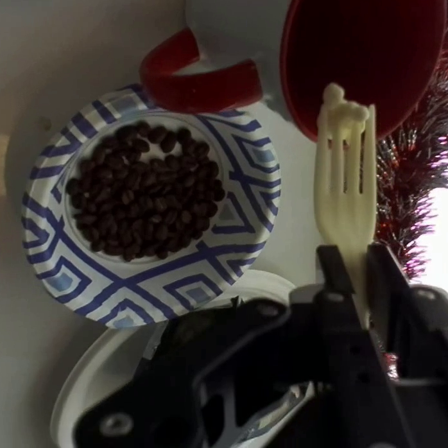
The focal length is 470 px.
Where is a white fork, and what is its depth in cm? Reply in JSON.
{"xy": [345, 213], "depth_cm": 17.1}
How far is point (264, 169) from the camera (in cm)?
28.8
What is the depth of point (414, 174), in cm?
37.1
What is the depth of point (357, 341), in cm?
10.0
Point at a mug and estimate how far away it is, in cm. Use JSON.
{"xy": [258, 24], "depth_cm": 18.1}
